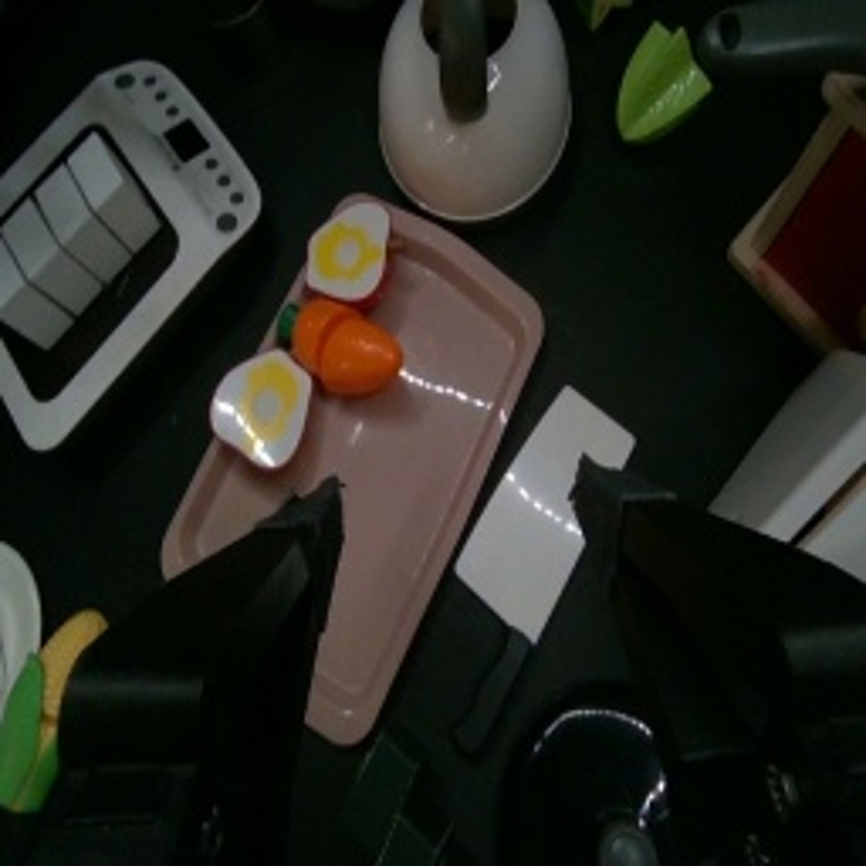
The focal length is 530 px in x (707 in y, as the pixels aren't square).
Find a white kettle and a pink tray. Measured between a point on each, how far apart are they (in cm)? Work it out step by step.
White kettle: at (475, 123), depth ≈ 28.9 cm
Pink tray: at (414, 458), depth ≈ 30.5 cm
Gap across the image ≈ 14.2 cm
Depth gap = 30.5 - 28.9 = 1.6 cm
Total distance = √(gap across the image² + depth gap²) = √(14.2² + 1.6²) = 14.3 cm
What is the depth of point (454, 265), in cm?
31.9
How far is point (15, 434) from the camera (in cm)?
34.4
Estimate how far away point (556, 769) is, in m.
0.257
